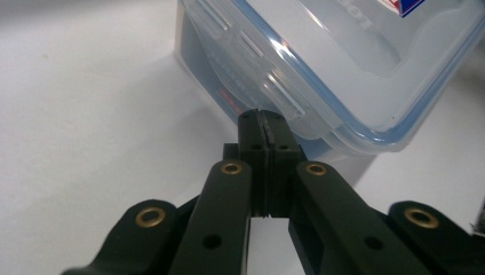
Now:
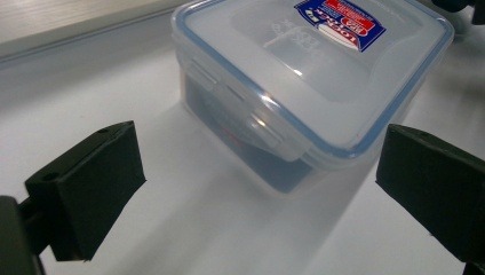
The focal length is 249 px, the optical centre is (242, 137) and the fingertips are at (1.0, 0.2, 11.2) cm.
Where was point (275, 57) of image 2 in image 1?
[301, 5]
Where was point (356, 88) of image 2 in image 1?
[392, 62]
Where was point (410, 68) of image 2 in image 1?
[450, 47]
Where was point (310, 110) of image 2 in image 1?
[341, 79]
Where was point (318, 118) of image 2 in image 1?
[349, 92]
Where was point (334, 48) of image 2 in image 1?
[373, 8]
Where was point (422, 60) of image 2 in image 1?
[463, 40]
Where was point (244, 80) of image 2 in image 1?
[263, 29]
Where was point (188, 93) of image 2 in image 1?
[184, 42]
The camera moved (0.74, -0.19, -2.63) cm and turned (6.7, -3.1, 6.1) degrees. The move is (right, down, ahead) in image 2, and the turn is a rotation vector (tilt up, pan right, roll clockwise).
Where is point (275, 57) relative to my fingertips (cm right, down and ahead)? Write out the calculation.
Match in image 1: (301, 5)
Lens distortion: small
Without the rotation = (301, 5) rotated by (-6.7, 3.1, -6.1) degrees = (299, 33)
Disparity in x = 299 - 275 = 24 px
Pixels from centre = 299 - 242 = 57 px
Depth = (focal length * move right - pixels from centre * move ahead) / disparity = (249 * 0.74 - 57 * (-2.63)) / 24 = (184.26 - (-149.91)) / 24 = 334.17 / 24 = 13.9 cm
Right of the camera = (x - centre x) * depth / focal length = (275 - 242) * 13.9 / 249 = 1.8 cm
Down from the camera = (y - centre y) * depth / focal length = (57 - 137) * 13.9 / 249 = -4.5 cm
Offset = (right, down, depth) - fingertips = (1.8, -4.5, 13.9) - (1.0, 0.2, 11.2) = (0.8, -4.7, 2.7) cm
Between the fingers? no
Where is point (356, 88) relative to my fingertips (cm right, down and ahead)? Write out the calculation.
Match in image 1: (392, 62)
Lens distortion: small
Without the rotation = (392, 62) rotated by (-6.7, 3.1, -6.1) degrees = (398, 75)
Disparity in x = 398 - 356 = 42 px
Pixels from centre = 398 - 242 = 156 px
Depth = (focal length * move right - pixels from centre * move ahead) / disparity = (249 * 0.74 - 156 * (-2.63)) / 42 = (184.26 - (-410.28)) / 42 = 594.54 / 42 = 14.2 cm
Right of the camera = (x - centre x) * depth / focal length = (356 - 242) * 14.2 / 249 = 6.5 cm
Down from the camera = (y - centre y) * depth / focal length = (88 - 137) * 14.2 / 249 = -2.8 cm
Offset = (right, down, depth) - fingertips = (6.5, -2.8, 14.2) - (1.0, 0.2, 11.2) = (5.5, -3.0, 3.0) cm
Between the fingers? no
